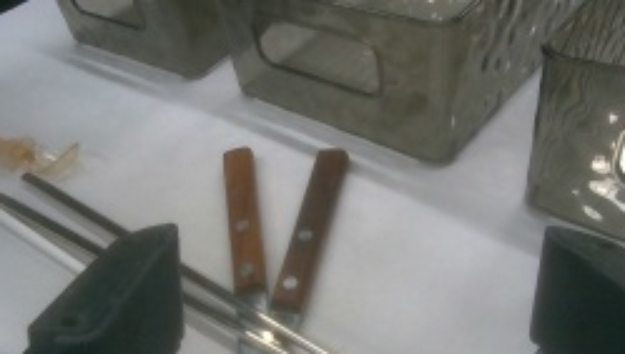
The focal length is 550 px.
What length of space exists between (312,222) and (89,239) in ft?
0.383

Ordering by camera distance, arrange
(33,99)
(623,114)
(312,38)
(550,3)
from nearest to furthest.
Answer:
(623,114)
(312,38)
(550,3)
(33,99)

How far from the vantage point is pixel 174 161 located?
311mm

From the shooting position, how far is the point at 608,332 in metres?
0.078

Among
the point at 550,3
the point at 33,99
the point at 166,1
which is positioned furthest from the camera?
the point at 33,99

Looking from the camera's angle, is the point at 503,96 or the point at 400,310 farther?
the point at 503,96

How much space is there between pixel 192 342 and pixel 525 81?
0.232 metres

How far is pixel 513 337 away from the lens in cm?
19.8

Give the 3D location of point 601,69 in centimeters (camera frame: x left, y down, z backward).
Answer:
(-9.6, -3.6, -18.5)

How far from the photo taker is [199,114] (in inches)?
13.54

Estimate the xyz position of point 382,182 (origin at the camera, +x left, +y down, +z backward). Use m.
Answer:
(-0.035, 0.003, -0.272)

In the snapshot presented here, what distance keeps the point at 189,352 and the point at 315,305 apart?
0.054m

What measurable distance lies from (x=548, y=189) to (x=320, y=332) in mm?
113

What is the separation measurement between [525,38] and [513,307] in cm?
15.1

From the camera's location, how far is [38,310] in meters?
0.242

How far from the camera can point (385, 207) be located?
0.259 meters

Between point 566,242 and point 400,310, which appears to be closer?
point 566,242

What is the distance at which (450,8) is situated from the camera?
39.6cm

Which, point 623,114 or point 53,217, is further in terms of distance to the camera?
point 53,217

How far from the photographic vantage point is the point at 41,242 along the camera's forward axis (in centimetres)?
27.5

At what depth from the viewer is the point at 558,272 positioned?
0.090 meters

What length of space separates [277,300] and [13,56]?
36.0cm

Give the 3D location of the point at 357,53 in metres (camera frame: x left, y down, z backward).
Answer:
(-0.022, -0.058, -0.266)
